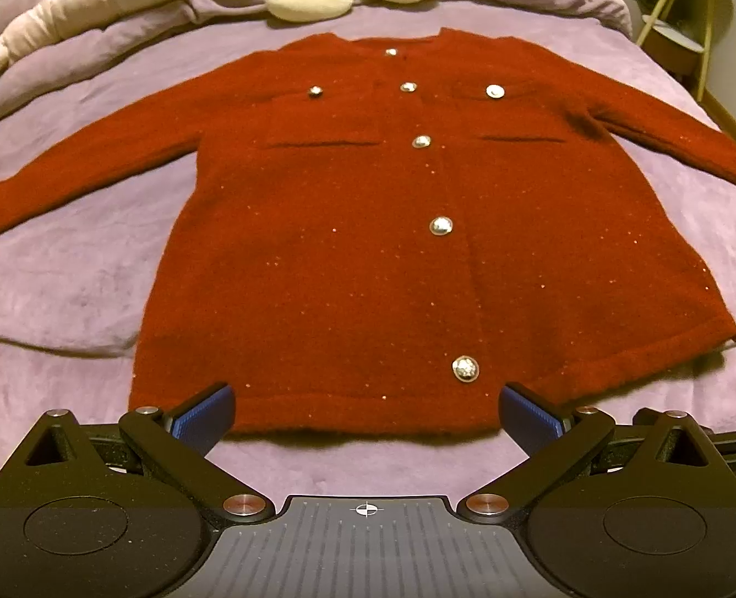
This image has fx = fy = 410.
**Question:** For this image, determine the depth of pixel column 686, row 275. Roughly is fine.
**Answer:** Around 0.27 m.

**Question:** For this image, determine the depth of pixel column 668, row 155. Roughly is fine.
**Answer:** Around 0.37 m.

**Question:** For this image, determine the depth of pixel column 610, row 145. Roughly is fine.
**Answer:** Around 0.36 m.

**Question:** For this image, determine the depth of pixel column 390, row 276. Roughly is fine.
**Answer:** Around 0.29 m.

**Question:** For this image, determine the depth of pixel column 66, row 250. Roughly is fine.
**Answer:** Around 0.32 m.

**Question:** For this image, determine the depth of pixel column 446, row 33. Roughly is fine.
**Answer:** Around 0.51 m.

